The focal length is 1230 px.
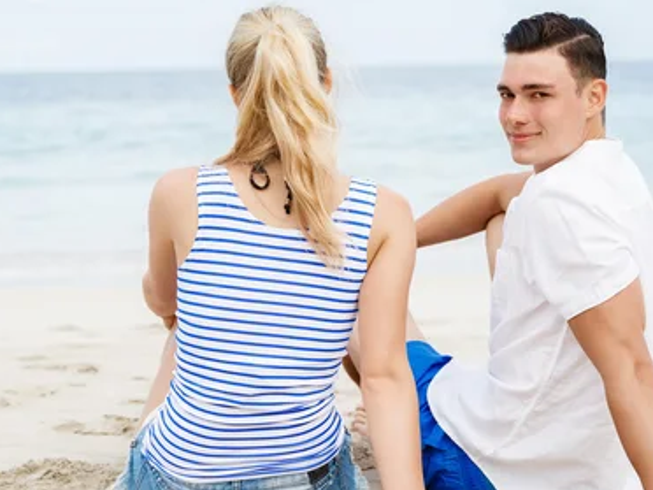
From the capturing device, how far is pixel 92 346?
5892 mm

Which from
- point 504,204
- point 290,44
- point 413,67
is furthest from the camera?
point 413,67

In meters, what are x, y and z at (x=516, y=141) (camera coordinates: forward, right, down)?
(3.11, 0.48, -0.26)

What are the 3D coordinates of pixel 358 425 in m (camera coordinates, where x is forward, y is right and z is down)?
(4.03, 0.11, 0.59)

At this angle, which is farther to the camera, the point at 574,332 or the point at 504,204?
the point at 504,204

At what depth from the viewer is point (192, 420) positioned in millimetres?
2990

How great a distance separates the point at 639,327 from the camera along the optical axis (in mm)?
2795

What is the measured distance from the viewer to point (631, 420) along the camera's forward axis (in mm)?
2775

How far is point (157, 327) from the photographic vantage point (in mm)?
6388

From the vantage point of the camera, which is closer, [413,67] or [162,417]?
[162,417]

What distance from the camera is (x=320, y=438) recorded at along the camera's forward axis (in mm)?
3087

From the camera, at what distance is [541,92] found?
122 inches

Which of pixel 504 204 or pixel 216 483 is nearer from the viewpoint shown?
pixel 216 483

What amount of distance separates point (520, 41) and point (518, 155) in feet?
0.95

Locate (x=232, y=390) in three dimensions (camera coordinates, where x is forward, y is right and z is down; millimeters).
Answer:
(2926, -223, 345)

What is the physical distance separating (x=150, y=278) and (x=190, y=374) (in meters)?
0.31

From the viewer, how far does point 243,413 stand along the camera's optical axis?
2.96 meters

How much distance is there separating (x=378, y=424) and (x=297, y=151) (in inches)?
26.5

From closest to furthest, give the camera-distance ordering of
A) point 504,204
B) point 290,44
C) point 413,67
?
point 290,44
point 504,204
point 413,67

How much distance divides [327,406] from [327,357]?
0.21 m

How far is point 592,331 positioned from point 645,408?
0.21 metres

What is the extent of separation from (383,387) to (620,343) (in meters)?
0.56

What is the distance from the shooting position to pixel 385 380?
2.92 m
